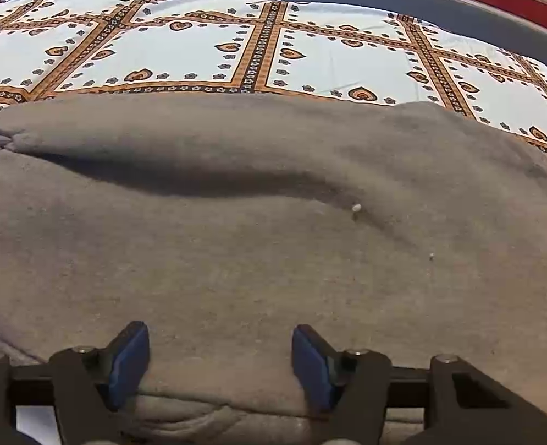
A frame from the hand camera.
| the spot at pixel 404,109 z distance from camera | 28.4 cm |
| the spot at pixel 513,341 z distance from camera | 17.7 cm |
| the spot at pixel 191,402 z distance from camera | 13.5 cm |
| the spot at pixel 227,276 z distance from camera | 18.1 cm |
